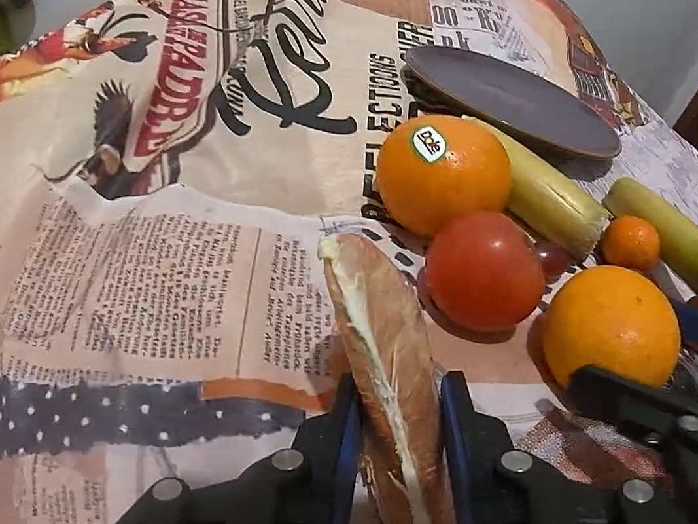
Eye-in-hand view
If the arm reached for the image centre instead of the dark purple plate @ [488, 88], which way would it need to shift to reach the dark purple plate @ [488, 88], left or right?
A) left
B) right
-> B
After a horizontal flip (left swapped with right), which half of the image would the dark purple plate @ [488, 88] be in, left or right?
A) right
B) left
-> B
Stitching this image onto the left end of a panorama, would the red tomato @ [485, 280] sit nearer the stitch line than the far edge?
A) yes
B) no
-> A
